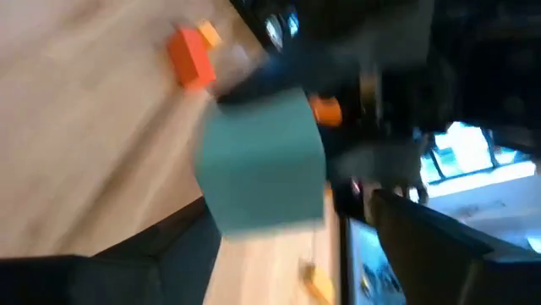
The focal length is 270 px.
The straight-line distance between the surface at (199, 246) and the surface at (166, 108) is 23 cm.
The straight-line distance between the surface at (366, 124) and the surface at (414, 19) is 6 cm.
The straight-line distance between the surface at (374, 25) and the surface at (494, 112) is 8 cm.
